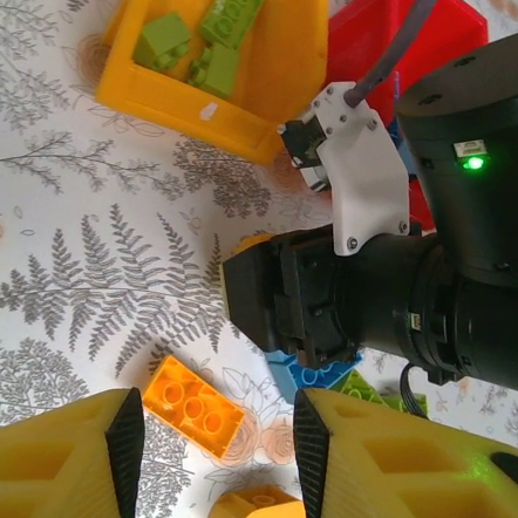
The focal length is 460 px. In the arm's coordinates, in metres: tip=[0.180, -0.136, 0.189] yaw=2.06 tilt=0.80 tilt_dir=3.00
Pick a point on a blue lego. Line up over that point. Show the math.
Blue lego: at (291, 376)
Where the gripper would land: (46, 357)
Offset right in the image ≈ 0.149 m
Offset up in the image ≈ -0.018 m
Image right, in the arm's axes = (cos(yaw), sin(yaw)) = (cos(2.06), sin(2.06)) = (-0.470, 0.883)
Image up, in the arm's axes = (-sin(yaw), cos(yaw)) = (-0.883, -0.470)
Move = offset right × image right + offset up × image up = 0.149 × (-0.470, 0.883) + (-0.018) × (-0.883, -0.470) = (-0.054, 0.140) m
Goal = tip + move = (0.180, -0.136) + (-0.054, 0.140) = (0.126, 0.004) m
Length of the move = √((-0.054)² + 0.140²) = 0.150 m
Already lined up (within 0.02 m)? 0.150 ≥ 0.02, so no
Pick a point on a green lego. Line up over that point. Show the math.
Green lego: at (227, 20)
Where the gripper would land: (46, 357)
Offset right in the image ≈ 0.110 m
Offset up in the image ≈ 0.228 m
Image right, in the arm's axes = (cos(yaw), sin(yaw)) = (cos(2.06), sin(2.06)) = (-0.470, 0.883)
Image up, in the arm's axes = (-sin(yaw), cos(yaw)) = (-0.883, -0.470)
Move = offset right × image right + offset up × image up = 0.110 × (-0.470, 0.883) + 0.228 × (-0.883, -0.470) = (-0.253, -0.010) m
Goal = tip + move = (0.180, -0.136) + (-0.253, -0.010) = (-0.073, -0.146) m
Length of the move = √((-0.253)² + (-0.010)²) = 0.253 m
Already lined up (within 0.02 m)? 0.253 ≥ 0.02, so no
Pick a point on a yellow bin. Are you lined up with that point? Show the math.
Yellow bin: at (283, 49)
Where the gripper would land: (46, 357)
Offset right in the image ≈ 0.133 m
Offset up in the image ≈ 0.195 m
Image right, in the arm's axes = (cos(yaw), sin(yaw)) = (cos(2.06), sin(2.06)) = (-0.470, 0.883)
Image up, in the arm's axes = (-sin(yaw), cos(yaw)) = (-0.883, -0.470)
Move = offset right × image right + offset up × image up = 0.133 × (-0.470, 0.883) + 0.195 × (-0.883, -0.470) = (-0.235, 0.026) m
Goal = tip + move = (0.180, -0.136) + (-0.235, 0.026) = (-0.055, -0.110) m
Length of the move = √((-0.235)² + 0.026²) = 0.236 m
Lined up (within 0.02 m)? 0.236 ≥ 0.02, so no
